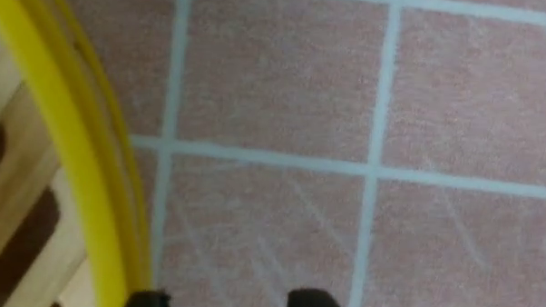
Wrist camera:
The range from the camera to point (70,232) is 161mm.
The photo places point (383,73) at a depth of 192mm.
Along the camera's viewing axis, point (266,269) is 192mm out.
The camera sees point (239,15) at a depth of 184mm.
